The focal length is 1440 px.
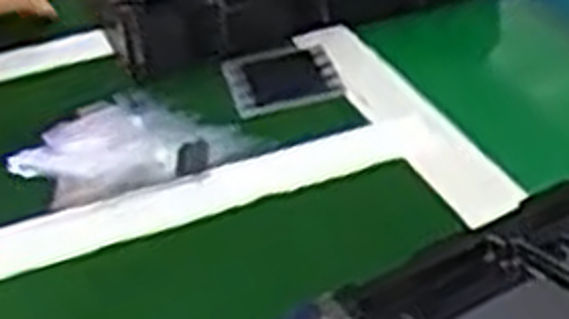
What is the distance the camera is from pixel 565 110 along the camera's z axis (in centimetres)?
115.6

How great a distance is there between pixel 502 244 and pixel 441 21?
345 millimetres

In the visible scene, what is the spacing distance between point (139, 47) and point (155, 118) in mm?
85

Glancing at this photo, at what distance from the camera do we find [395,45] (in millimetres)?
1040

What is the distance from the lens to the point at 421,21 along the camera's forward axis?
103.3 centimetres

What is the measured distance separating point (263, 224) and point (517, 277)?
0.17m

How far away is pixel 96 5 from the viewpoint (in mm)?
1072

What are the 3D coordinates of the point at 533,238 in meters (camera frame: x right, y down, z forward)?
(0.126, 0.040, 0.723)

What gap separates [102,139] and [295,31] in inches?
7.11

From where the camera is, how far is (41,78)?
1.01 meters

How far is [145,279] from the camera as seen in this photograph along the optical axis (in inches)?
31.08

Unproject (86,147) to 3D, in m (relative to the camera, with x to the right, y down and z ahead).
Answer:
(-0.121, -0.008, 0.902)

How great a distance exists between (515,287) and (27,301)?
260mm

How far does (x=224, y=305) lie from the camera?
0.78 meters

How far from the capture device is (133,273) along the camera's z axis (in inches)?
31.24

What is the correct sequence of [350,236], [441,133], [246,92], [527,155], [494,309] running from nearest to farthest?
[494,309] < [350,236] < [441,133] < [246,92] < [527,155]

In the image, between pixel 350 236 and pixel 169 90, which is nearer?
pixel 350 236

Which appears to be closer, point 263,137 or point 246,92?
point 263,137

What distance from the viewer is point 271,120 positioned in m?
0.90

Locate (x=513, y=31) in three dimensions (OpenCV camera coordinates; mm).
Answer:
(172, -96, 1071)

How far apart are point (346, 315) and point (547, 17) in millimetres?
470

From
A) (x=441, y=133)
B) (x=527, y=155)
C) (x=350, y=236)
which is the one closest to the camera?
(x=350, y=236)

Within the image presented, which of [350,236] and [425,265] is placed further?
[350,236]
